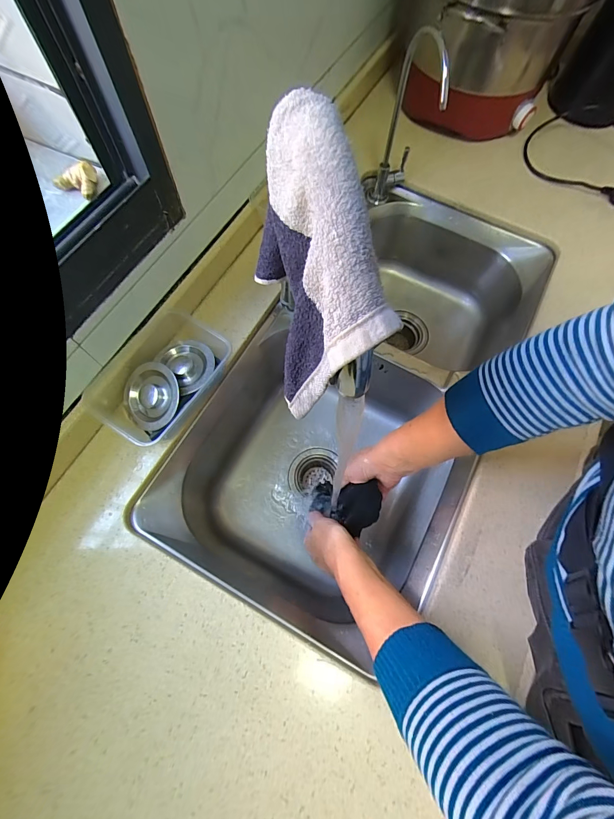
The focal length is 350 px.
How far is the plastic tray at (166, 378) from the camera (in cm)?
45.5
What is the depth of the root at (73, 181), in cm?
40.0
